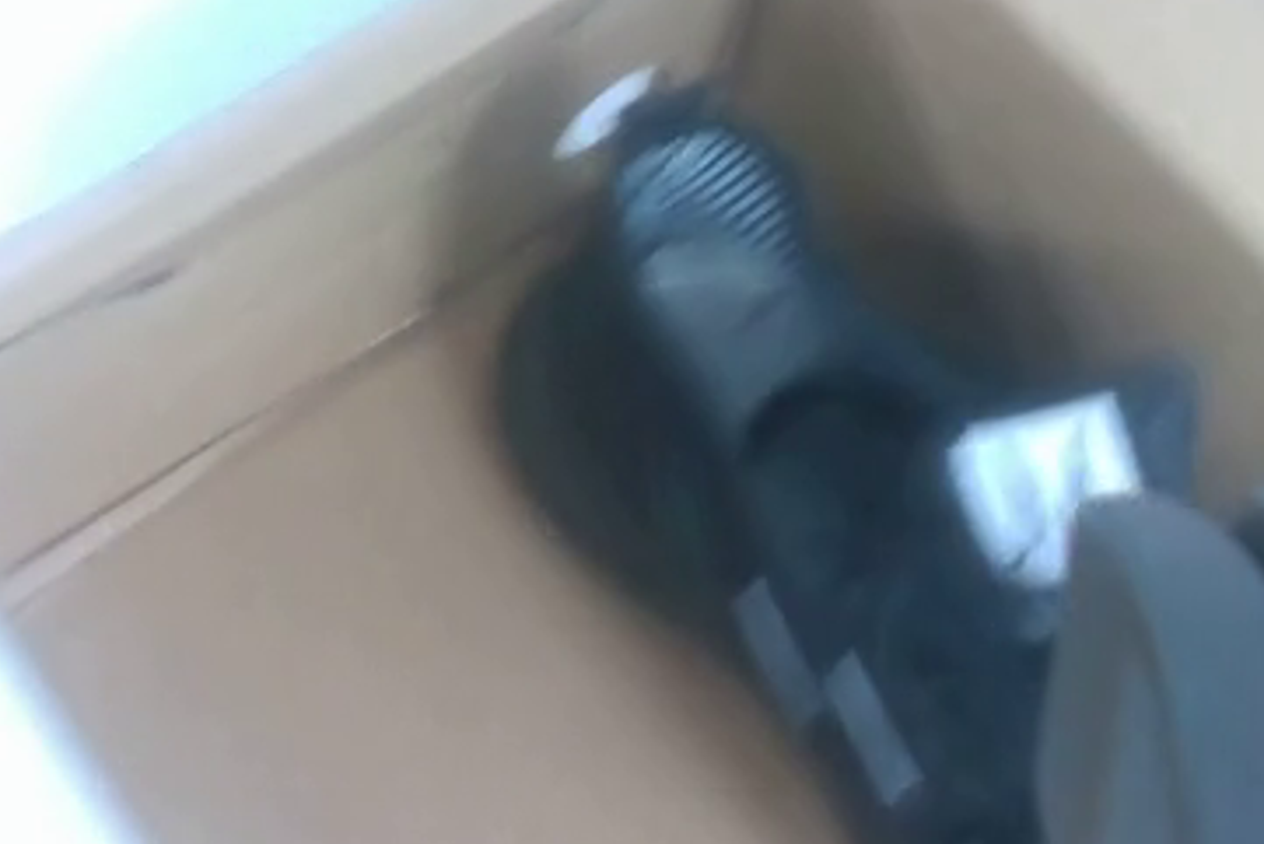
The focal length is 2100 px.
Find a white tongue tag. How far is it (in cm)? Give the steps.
Location: (1020, 471)
Opposite edges: (967, 519), (1135, 468)
Size in pixels = sqrt((1135 - 967)^2 + (519 - 468)^2) = 176 px
True size: about 2.9 cm
Depth = focal length * true size / size in pixels = 2100 * 2.9 / 176 = 34.6 cm
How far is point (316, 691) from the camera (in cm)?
45.2
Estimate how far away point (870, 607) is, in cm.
37.7
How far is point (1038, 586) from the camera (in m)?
0.351
